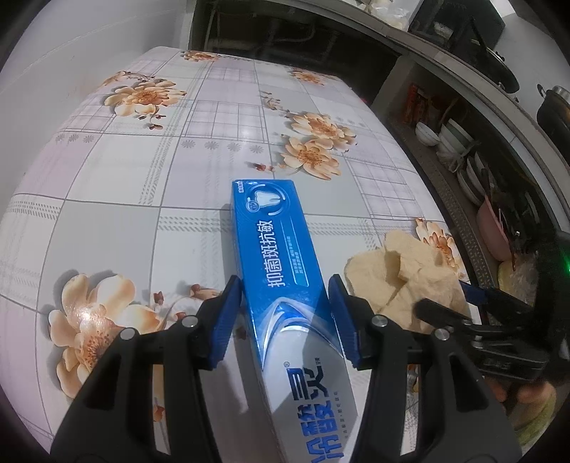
Question: Is the camera closer to the grey-checked tablecloth near (149, 167) than to the blue toothpaste box near (281, 256)? Yes or no?
Answer: no

Question: Between the spot at (347, 378) and the spot at (129, 198), which is nearer the lens?
Answer: spot at (347, 378)

Question: Need the farther of the spot at (459, 157) and the spot at (211, 313) from the camera.
Answer: spot at (459, 157)

Question: Of the two, the spot at (238, 282) and the spot at (133, 344), which is closest to the camera?
Answer: spot at (133, 344)

